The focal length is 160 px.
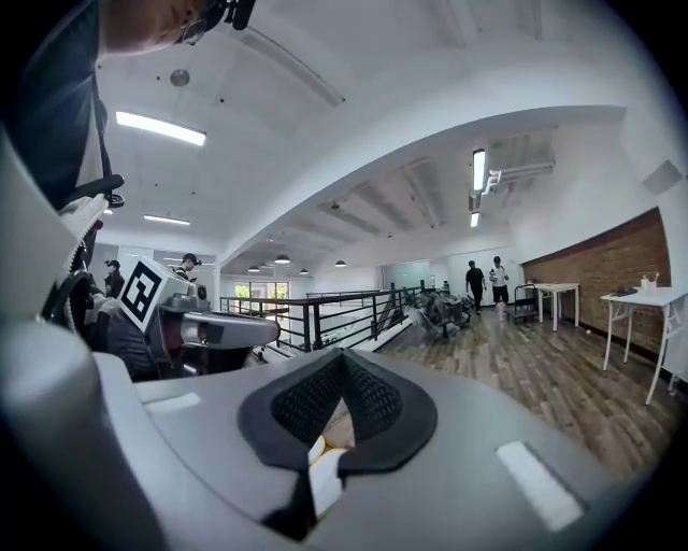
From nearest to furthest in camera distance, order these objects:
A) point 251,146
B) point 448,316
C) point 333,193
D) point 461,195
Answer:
point 333,193, point 251,146, point 448,316, point 461,195

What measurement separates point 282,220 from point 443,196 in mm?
4150

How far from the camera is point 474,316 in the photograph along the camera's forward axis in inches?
150.27

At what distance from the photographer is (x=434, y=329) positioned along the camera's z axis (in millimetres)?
2530

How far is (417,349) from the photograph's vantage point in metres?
2.42

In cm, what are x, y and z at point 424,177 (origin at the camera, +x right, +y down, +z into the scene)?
(176.7, -203.2, 311.8)

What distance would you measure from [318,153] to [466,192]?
3.94m

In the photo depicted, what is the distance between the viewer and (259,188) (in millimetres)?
2937

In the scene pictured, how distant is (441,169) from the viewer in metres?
2.81

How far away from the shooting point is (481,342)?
2.11 meters

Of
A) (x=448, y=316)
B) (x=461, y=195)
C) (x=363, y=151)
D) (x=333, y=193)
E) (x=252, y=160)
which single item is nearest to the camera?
(x=363, y=151)

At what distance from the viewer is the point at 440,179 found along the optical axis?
3134 mm

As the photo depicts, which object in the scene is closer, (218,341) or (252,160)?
(218,341)

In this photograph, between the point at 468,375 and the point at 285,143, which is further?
the point at 285,143

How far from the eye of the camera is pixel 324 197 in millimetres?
1740

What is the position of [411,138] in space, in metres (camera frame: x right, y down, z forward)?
(0.516, -1.009, 1.005)

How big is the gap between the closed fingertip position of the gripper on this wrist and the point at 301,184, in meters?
2.19

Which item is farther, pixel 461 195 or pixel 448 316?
pixel 461 195

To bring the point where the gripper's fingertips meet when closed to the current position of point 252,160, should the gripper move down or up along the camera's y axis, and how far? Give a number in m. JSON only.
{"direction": "up", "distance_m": 2.197}

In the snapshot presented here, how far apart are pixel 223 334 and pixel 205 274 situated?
5956mm

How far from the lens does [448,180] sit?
311.8 centimetres

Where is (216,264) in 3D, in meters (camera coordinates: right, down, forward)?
(-4.072, -0.127, 4.359)

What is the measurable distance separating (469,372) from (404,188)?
3931mm

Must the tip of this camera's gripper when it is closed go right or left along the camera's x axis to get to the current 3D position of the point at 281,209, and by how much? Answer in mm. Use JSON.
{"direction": "left", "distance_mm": 902}

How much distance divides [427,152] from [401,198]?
10.937 feet

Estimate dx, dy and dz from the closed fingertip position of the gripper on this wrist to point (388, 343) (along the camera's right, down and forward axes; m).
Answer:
(0.839, 1.383, 2.745)

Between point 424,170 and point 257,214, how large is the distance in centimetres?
351.1
